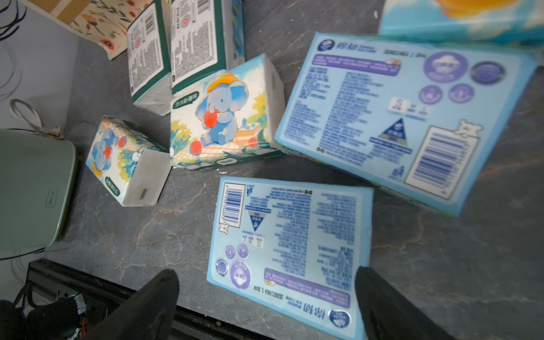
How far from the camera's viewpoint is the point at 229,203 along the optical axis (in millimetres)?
181

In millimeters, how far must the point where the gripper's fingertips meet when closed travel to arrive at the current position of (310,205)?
68

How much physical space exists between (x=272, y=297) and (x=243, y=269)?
0.031 meters

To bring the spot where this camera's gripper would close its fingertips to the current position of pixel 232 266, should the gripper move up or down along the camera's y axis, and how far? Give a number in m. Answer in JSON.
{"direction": "down", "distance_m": 0.031}

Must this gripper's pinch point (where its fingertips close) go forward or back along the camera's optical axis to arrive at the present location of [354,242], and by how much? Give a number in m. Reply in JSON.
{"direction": "forward", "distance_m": 0.036}

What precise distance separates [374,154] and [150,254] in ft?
1.141

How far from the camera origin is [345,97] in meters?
0.144

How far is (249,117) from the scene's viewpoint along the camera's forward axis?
18.5 centimetres

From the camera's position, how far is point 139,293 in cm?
7.5

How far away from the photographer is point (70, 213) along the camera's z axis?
45.4cm

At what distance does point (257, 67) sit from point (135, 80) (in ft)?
0.719

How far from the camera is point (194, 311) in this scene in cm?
25.9

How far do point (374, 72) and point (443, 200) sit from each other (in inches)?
3.58

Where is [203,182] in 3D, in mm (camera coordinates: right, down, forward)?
(-93, 18, 280)

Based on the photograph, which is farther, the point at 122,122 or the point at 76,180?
the point at 76,180

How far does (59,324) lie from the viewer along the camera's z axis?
322 millimetres

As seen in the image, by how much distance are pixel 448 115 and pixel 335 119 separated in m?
0.065

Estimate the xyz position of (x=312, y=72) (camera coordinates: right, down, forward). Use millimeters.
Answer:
(39, -75, 160)

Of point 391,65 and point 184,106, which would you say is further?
point 184,106

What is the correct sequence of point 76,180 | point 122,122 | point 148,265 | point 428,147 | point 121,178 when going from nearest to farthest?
point 428,147 → point 121,178 → point 148,265 → point 122,122 → point 76,180

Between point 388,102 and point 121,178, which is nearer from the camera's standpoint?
point 388,102

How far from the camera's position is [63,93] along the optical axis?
1.929 ft

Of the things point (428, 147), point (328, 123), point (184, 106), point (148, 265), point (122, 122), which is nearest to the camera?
point (428, 147)

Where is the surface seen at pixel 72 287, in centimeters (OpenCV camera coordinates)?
(-39.6, 22.6, 38.7)

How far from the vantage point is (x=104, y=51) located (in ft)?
1.607

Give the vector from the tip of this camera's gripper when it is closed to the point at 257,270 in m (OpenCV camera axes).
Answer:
(-0.008, 0.028, 0.064)

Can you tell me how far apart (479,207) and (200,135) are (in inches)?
10.08
